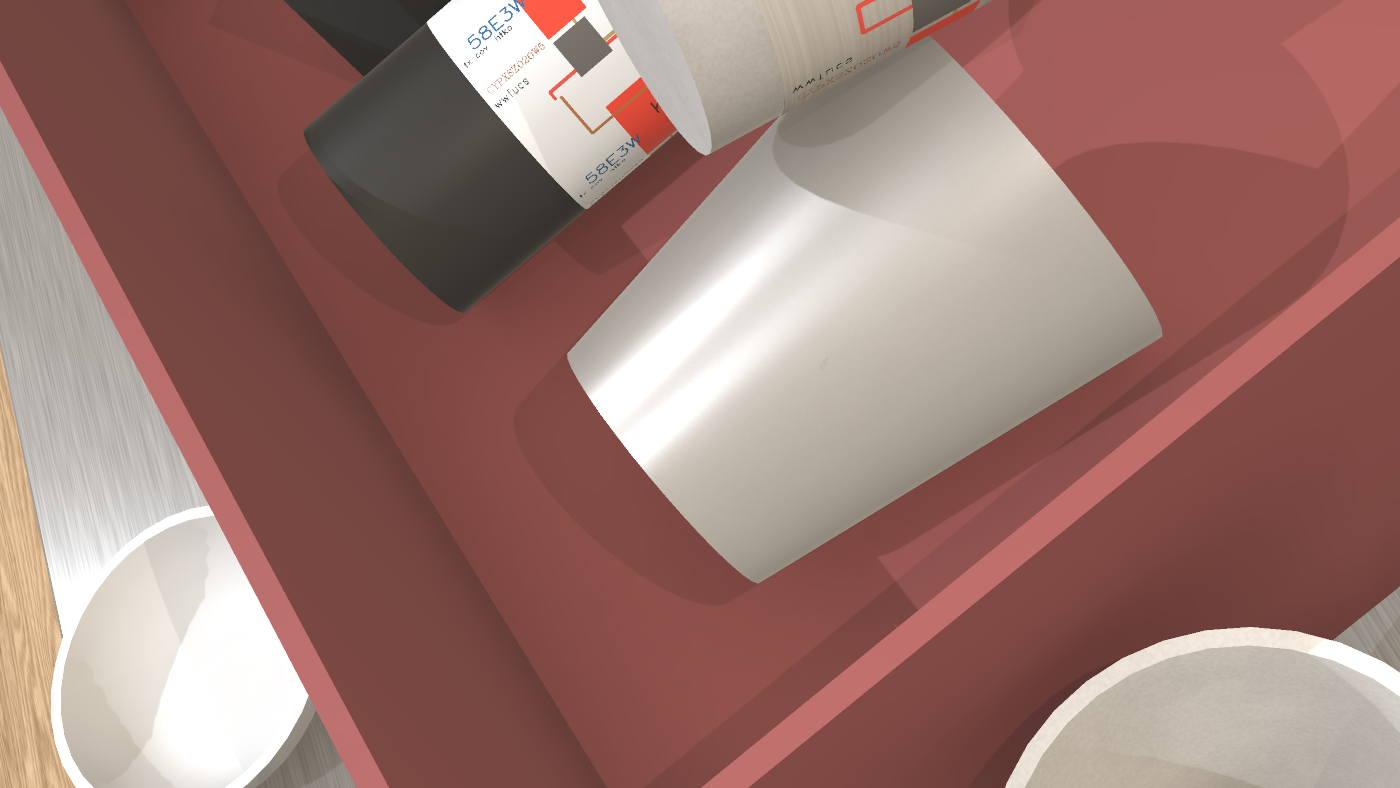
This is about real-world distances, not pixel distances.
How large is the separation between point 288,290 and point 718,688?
0.552ft

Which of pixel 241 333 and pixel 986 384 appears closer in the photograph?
pixel 986 384

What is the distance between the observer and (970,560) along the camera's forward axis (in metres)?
0.433

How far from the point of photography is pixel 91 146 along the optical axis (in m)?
0.462

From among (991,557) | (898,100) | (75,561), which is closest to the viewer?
(991,557)

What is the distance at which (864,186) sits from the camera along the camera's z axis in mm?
379

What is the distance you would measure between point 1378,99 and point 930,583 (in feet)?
0.469

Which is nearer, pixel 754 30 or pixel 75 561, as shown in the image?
pixel 754 30

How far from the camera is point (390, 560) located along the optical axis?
0.429 m

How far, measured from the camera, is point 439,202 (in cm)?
47.1

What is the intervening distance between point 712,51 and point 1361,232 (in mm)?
164

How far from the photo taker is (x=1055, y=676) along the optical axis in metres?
0.337

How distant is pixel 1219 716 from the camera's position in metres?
0.338

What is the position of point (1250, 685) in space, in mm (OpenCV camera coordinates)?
(90, 47, 327)

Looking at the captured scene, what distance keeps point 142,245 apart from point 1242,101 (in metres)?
0.245

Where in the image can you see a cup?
(857, 313)

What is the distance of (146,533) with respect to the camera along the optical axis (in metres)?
0.505

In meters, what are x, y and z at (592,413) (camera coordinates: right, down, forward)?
(-0.026, 0.005, 0.489)
